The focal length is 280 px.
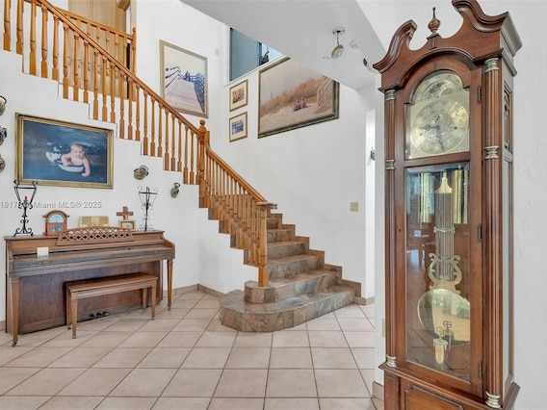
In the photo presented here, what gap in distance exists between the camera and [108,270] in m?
3.51

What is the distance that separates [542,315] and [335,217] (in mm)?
2904

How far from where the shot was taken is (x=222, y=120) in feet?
20.3

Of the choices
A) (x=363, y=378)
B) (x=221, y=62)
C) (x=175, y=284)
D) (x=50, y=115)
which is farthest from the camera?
(x=221, y=62)

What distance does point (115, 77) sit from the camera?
390cm

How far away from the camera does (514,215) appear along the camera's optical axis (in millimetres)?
1241

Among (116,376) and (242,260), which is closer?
(116,376)

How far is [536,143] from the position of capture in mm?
1189

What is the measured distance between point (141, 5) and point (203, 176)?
311cm

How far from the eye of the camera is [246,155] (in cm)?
570

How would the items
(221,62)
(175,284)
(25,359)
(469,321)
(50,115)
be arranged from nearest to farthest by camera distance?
(469,321) < (25,359) < (50,115) < (175,284) < (221,62)

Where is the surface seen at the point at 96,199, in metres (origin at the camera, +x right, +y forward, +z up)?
(-2.26, 3.77, 0.07)

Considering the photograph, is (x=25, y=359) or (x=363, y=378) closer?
(x=363, y=378)

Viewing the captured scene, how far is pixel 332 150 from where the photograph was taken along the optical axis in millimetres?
4109

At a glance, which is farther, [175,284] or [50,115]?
[175,284]

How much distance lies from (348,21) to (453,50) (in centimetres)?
84

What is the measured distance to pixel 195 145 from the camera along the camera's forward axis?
4.68m

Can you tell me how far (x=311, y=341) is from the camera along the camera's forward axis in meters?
2.75

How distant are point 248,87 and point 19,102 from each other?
3.46 metres

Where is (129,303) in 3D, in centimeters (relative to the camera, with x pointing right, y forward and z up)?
(-180, 366, -124)

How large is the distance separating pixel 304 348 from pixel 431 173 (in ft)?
6.77

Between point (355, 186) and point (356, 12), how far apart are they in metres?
2.47

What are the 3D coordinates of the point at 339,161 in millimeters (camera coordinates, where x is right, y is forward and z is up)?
(947, 4024, 624)
